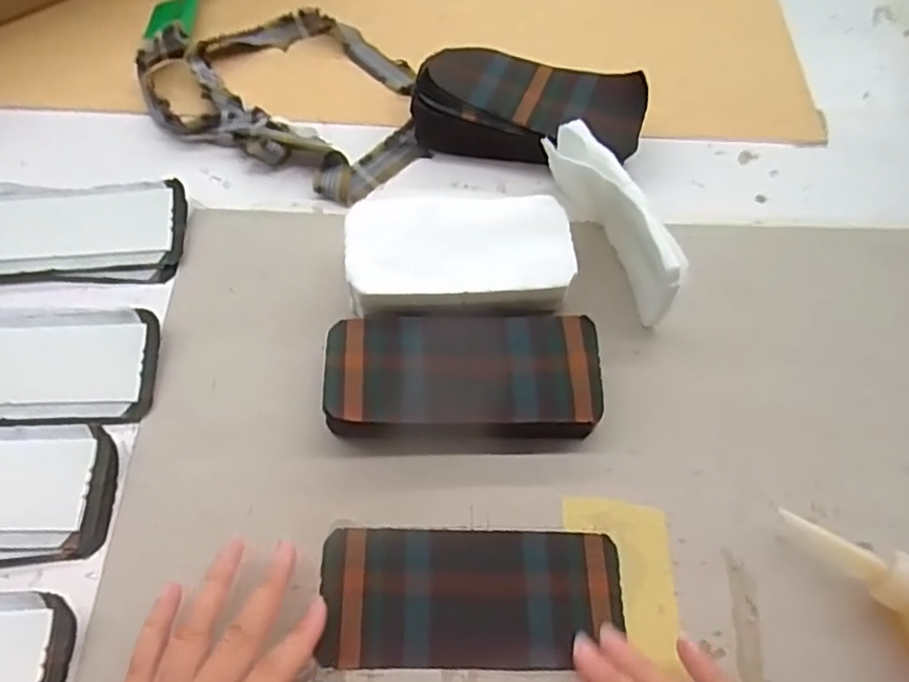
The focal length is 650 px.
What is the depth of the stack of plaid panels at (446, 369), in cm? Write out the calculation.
Endpoints: (323, 376), (600, 376)
Real size: about 17.4 cm
Apparent size = 600 - 323 = 277 px
Depth = focal length * real size / apparent size = 650 * 17.4 / 277 = 40.8 cm
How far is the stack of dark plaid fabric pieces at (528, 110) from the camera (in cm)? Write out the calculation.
Endpoints: (412, 94), (643, 122)
Real size: about 18.3 cm
Apparent size = sqrt((643 - 412)^2 + (122 - 94)^2) = 233 px
Depth = focal length * real size / apparent size = 650 * 18.3 / 233 = 51.1 cm
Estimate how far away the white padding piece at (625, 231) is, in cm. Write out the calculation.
Endpoints: (561, 125), (671, 305)
Real size: about 14.5 cm
Apparent size = sqrt((671 - 561)^2 + (305 - 125)^2) = 211 px
Depth = focal length * real size / apparent size = 650 * 14.5 / 211 = 44.7 cm
